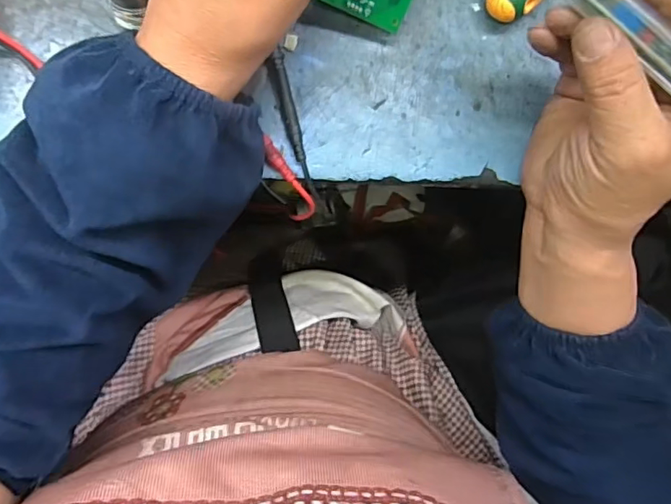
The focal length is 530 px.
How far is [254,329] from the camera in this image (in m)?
0.491

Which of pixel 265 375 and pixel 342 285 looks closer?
pixel 265 375

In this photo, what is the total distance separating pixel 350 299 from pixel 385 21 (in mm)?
309

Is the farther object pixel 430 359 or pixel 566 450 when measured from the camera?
pixel 430 359

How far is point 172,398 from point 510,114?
29.3 centimetres

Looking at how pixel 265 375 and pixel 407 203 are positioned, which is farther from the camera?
pixel 407 203

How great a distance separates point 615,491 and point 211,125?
320 mm

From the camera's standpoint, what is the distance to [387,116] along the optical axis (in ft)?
1.036

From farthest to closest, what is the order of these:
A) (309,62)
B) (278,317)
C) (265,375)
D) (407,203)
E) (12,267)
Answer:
(407,203)
(278,317)
(265,375)
(309,62)
(12,267)

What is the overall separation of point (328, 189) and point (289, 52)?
0.789 metres

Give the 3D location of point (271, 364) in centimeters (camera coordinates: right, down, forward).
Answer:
(-4.5, 7.8, 40.2)

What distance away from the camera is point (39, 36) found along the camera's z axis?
0.972 ft

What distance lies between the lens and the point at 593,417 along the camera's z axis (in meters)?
0.316

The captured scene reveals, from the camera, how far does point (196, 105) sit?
0.746 feet

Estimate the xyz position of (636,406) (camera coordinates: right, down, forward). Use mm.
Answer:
(171, 85, 307)

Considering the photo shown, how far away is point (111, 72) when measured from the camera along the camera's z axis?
0.714 feet

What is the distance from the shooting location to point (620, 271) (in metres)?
0.285

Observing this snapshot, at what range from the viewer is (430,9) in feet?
1.037

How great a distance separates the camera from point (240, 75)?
0.238m

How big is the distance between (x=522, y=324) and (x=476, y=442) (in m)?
0.192

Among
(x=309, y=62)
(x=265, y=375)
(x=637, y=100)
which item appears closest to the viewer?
(x=637, y=100)

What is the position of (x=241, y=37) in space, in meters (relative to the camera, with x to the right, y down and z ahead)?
(-0.040, -0.092, 0.219)

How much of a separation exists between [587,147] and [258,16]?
0.535 ft
